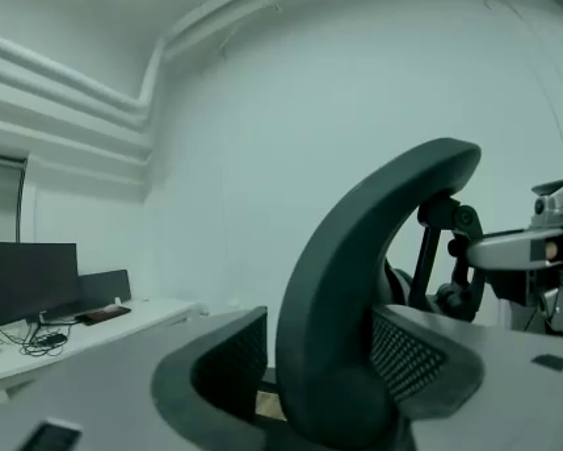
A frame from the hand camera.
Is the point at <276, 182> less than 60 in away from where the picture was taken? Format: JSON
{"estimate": true}
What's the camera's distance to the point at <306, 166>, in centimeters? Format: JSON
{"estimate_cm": 112.9}
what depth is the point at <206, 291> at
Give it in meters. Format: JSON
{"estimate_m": 1.424}
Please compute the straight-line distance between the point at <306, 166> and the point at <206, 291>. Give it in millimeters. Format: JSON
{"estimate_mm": 1123}
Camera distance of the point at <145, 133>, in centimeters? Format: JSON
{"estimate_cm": 149.2}
